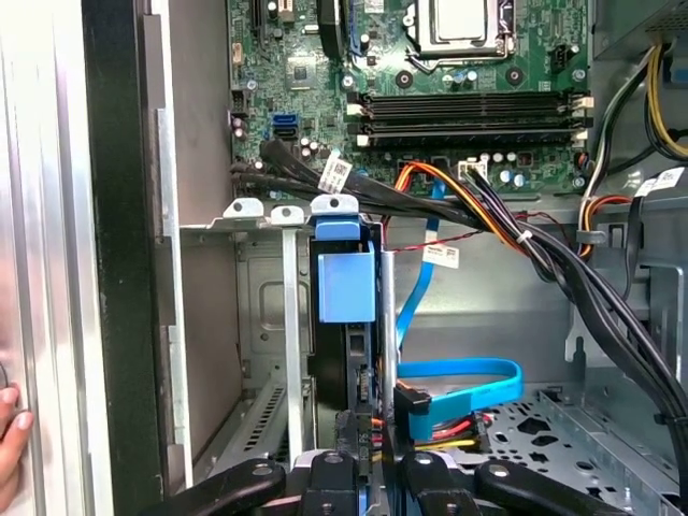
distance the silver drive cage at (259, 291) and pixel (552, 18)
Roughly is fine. around 11 inches
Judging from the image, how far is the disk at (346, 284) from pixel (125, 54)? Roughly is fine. around 4 inches
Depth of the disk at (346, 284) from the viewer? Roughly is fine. around 6 inches
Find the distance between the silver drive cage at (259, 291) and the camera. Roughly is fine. around 12 inches
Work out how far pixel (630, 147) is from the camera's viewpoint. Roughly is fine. around 12 inches
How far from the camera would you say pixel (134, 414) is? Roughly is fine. around 6 inches
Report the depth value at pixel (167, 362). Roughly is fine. around 6 inches
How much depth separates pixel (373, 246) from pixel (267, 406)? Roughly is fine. around 4 inches
